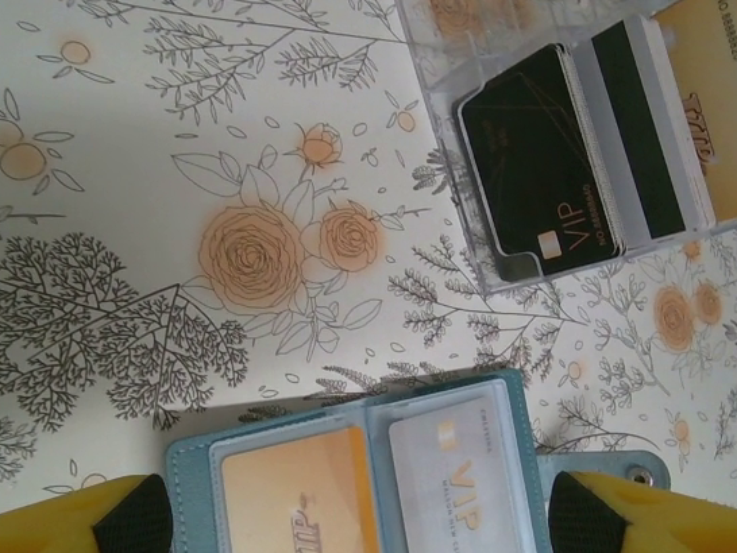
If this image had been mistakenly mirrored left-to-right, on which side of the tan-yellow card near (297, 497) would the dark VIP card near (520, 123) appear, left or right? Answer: left
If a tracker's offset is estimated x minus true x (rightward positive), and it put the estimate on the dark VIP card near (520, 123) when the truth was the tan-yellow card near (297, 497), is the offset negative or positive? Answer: positive
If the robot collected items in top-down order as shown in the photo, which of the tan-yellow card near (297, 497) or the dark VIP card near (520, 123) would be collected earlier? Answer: the dark VIP card
